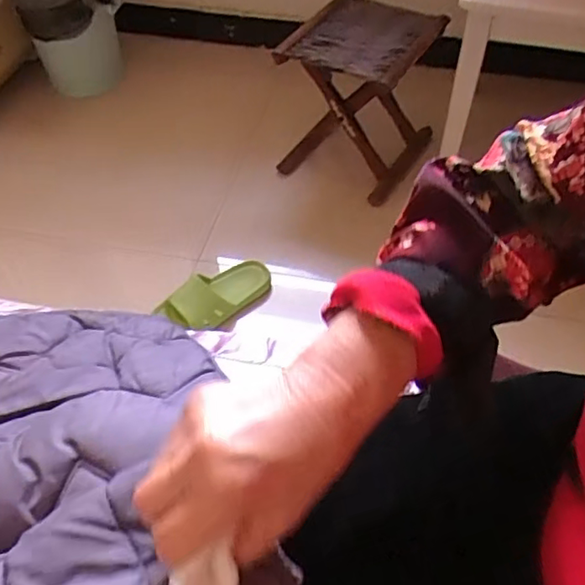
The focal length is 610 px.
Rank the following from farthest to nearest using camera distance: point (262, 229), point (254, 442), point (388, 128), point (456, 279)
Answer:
point (262, 229), point (388, 128), point (456, 279), point (254, 442)

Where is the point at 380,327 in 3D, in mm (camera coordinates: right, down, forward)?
(47, 19, 323)

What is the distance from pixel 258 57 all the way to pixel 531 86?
766 millimetres

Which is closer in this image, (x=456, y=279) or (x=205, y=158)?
(x=456, y=279)

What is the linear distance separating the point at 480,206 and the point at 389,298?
92mm

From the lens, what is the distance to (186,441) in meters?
0.299

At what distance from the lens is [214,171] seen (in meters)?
1.421

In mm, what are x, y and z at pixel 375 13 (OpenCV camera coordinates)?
(181, -605, 1320)

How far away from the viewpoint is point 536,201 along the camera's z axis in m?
0.362

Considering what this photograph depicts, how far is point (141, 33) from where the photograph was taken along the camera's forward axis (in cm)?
160.6

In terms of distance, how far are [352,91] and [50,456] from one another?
115.0 centimetres

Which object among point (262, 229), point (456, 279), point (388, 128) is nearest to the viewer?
point (456, 279)

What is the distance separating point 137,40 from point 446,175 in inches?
57.49

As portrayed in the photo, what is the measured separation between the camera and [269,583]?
31.9 centimetres

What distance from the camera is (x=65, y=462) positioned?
15.24 inches

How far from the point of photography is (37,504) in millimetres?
377

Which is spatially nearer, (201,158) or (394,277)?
(394,277)

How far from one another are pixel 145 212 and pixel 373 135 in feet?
1.785

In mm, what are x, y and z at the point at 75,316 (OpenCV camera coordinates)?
(-209, 23, 596)

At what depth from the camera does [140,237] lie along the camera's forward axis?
1407mm

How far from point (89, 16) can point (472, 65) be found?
0.880 meters

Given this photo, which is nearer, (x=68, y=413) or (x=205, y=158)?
(x=68, y=413)

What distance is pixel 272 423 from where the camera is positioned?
298 millimetres
